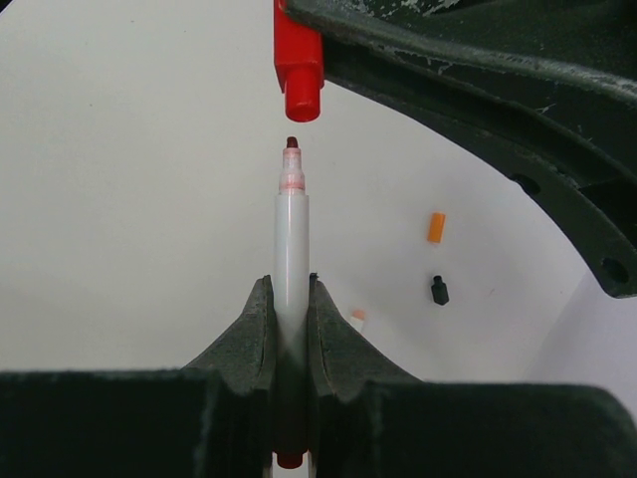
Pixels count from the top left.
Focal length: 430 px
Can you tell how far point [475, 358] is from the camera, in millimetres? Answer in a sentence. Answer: From the lens, point [475, 358] is about 555 millimetres away.
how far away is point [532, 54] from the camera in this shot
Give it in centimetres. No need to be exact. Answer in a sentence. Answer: The range from the camera to point [532, 54] is 9 centimetres.
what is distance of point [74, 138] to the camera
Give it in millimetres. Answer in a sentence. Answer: Relative to the camera, point [74, 138] sits at a depth of 260 millimetres.
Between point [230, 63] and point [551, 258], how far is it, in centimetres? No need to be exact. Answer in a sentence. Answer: Point [551, 258] and point [230, 63] sit about 51 centimetres from each other.
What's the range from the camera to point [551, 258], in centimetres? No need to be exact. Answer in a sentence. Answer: The range from the camera to point [551, 258] is 60 centimetres.
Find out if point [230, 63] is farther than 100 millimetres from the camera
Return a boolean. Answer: True
